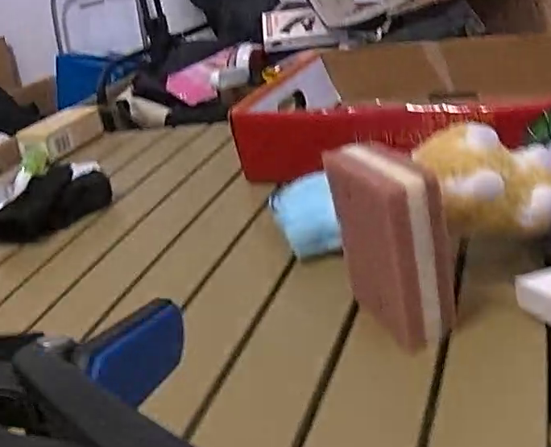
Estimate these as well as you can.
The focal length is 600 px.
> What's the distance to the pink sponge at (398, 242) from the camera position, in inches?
Approximately 11.7 inches.
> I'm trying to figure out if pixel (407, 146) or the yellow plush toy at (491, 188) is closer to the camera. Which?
That would be the yellow plush toy at (491, 188).
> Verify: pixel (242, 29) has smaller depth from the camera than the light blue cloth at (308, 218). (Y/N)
N
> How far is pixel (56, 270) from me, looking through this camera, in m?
Somewhere near 0.507 metres.
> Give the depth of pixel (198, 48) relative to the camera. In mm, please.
Pixel (198, 48) sits about 1056 millimetres away.
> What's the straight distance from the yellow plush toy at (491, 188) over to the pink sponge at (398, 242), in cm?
Best guess: 6.8 centimetres.
